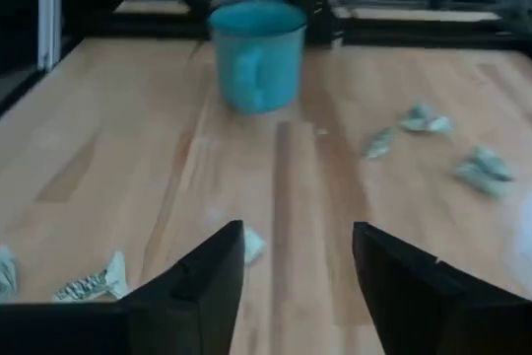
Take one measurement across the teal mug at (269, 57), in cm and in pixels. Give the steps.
Real size ≈ 9.5 cm
Endpoints: (216, 57), (301, 57)
Apparent size = 301 - 216 = 85 px
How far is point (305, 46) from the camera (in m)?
0.515
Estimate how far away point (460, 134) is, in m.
0.364
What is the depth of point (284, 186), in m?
0.299
